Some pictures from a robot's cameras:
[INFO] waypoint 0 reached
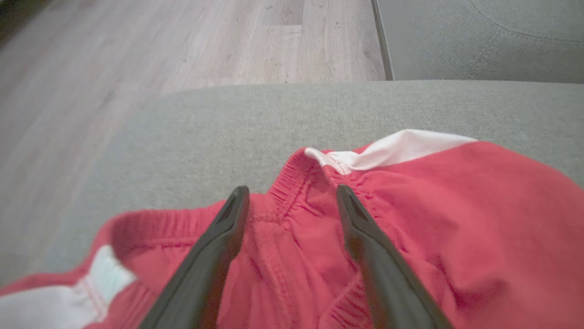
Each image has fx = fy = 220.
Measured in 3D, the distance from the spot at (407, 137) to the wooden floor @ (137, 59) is 105cm.
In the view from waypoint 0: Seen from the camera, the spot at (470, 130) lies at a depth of 18cm.
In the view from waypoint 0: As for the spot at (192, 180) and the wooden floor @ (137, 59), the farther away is the wooden floor @ (137, 59).
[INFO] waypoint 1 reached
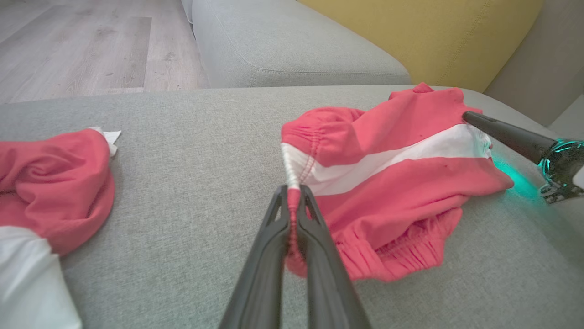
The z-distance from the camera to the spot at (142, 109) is 25cm.
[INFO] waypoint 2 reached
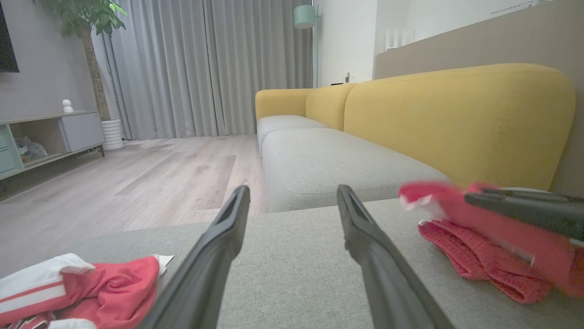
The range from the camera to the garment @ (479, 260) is 23cm.
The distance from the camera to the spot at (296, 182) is 66cm.
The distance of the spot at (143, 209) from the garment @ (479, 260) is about 145cm.
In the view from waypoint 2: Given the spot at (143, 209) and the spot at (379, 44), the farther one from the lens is the spot at (379, 44).
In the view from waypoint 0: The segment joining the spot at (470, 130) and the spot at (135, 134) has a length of 29cm.
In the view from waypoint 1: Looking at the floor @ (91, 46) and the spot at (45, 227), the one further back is the floor @ (91, 46).
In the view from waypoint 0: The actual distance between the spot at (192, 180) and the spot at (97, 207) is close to 8cm.
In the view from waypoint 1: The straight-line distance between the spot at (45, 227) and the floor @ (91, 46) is 161cm.
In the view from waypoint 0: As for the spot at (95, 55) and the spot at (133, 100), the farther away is the spot at (95, 55).
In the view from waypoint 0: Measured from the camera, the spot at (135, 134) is 20cm away.
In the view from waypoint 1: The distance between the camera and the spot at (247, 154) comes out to 21cm.
